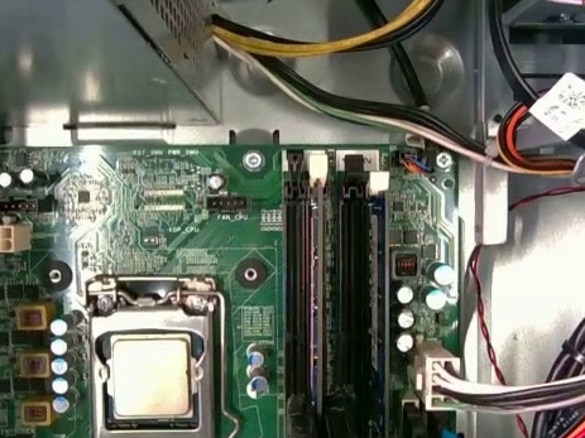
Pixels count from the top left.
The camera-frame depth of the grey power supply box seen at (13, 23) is 81 millimetres.
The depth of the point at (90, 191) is 191 millimetres.
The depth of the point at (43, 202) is 190 millimetres.
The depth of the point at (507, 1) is 190 millimetres.
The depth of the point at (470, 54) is 201 millimetres.
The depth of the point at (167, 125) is 195 millimetres.
